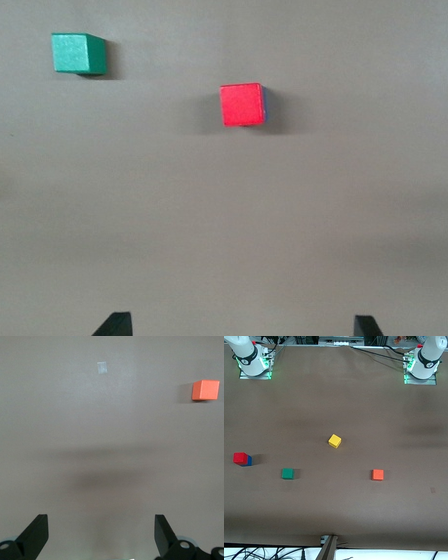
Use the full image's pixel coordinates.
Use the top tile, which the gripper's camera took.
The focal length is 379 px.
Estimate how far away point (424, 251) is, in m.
0.589
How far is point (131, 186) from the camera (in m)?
0.586
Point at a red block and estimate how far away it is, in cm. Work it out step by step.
Pixel: (241, 104)
Edges: (221, 107), (265, 103)
Size in the image = sqrt((265 - 221)^2 + (107 - 103)^2) = 44 px
True size ≈ 5.3 cm
Depth = focal length * true size / size in the image = 379 * 5.3 / 44 = 45.7 cm
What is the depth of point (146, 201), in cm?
59.0
